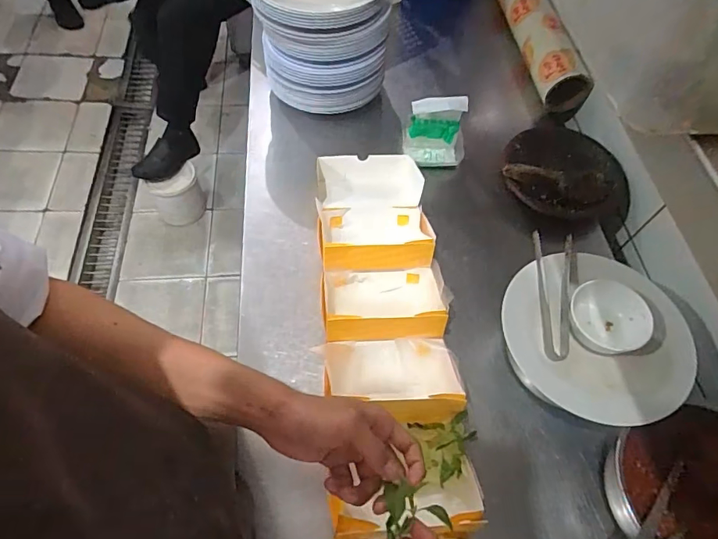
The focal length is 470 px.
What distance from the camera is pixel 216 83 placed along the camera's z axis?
2.158 meters

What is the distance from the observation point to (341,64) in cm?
78.5

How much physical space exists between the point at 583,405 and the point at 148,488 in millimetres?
452

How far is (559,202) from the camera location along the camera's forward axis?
0.794 metres

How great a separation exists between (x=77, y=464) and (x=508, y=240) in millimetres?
653

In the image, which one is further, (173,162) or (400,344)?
(173,162)

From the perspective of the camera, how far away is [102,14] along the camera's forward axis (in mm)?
2162

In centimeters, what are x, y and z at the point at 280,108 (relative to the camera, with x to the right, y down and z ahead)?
(-14.9, -30.5, 88.0)

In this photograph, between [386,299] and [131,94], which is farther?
[131,94]

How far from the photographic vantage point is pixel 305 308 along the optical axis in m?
0.688

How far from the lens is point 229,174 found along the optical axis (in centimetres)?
191.2

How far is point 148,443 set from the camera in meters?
0.329

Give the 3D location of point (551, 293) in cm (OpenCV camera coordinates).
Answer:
(24.4, 3.0, 60.1)

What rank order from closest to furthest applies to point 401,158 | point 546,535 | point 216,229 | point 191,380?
point 191,380, point 546,535, point 401,158, point 216,229

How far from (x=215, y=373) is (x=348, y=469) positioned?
148mm

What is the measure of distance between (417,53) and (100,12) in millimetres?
1895

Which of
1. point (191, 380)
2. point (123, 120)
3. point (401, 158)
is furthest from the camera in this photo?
point (123, 120)

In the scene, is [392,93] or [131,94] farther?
[131,94]

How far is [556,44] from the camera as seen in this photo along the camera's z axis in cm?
90.3

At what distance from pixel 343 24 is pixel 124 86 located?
188.5 cm

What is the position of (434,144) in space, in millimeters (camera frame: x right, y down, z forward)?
(134, -224, 841)

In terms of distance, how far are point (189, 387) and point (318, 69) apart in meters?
0.604

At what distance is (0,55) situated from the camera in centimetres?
206.4
